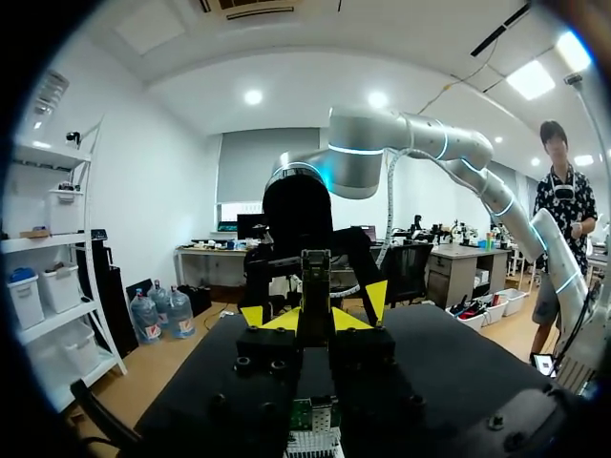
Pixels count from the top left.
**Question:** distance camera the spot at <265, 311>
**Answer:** roughly 16.7 centimetres

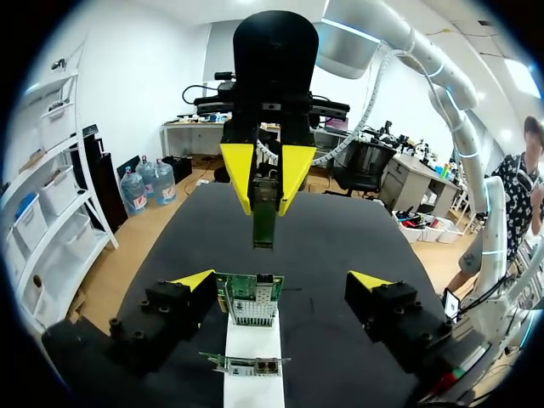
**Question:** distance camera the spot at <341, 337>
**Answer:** roughly 22.4 centimetres

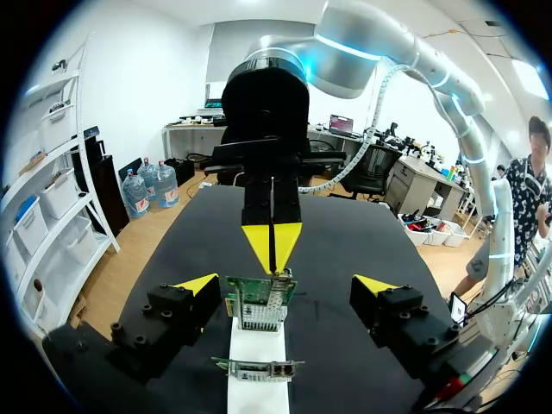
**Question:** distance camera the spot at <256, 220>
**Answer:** roughly 13.9 centimetres

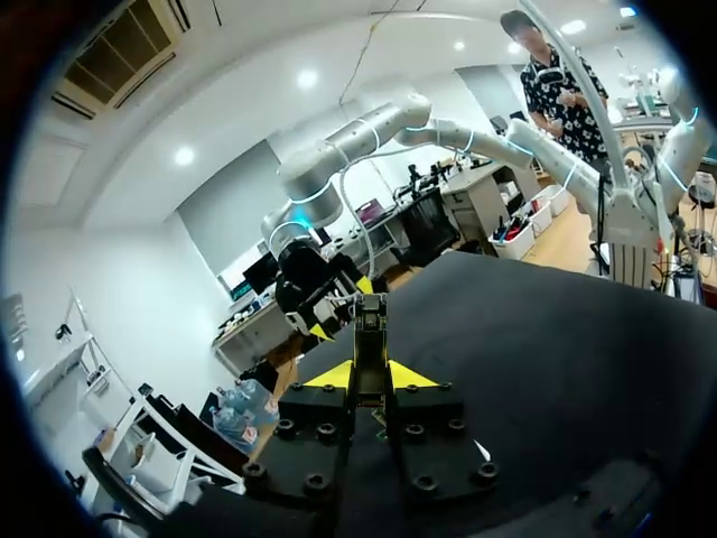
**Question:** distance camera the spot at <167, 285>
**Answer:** roughly 206.0 centimetres

